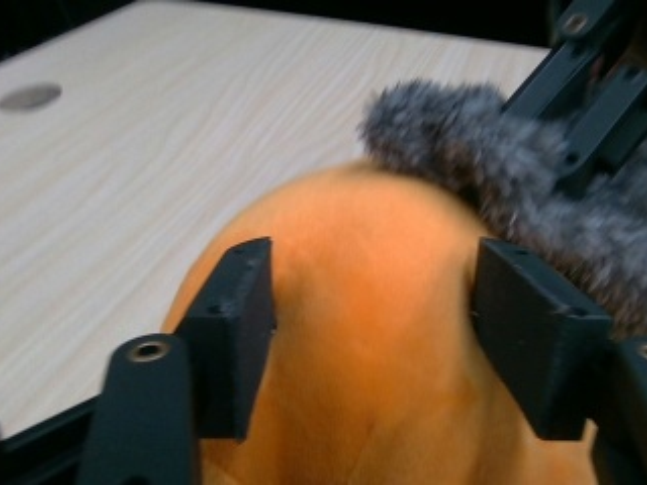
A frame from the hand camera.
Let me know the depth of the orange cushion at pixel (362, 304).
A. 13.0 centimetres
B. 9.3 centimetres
B

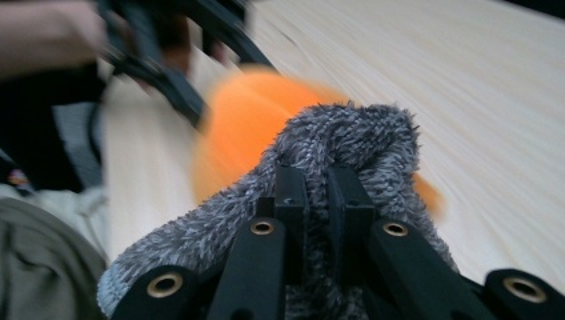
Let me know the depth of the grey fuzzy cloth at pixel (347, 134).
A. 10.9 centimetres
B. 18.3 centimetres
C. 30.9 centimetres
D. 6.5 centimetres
A

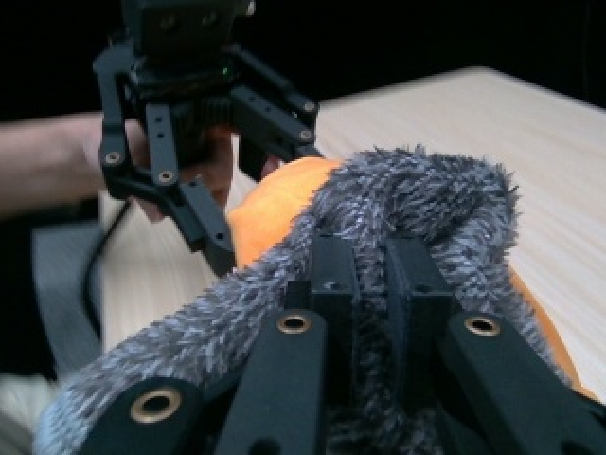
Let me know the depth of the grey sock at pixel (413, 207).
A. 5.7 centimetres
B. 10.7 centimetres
B

